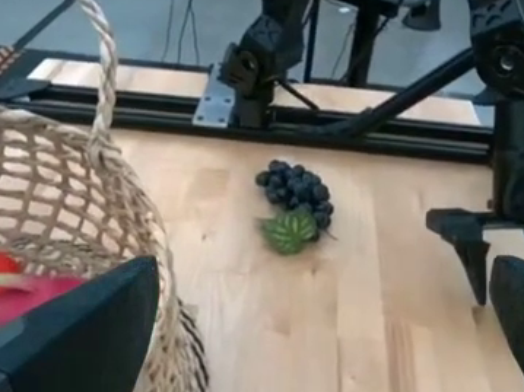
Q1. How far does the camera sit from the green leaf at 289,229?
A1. 51.6 centimeters.

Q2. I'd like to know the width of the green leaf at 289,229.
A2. 5.7 centimeters.

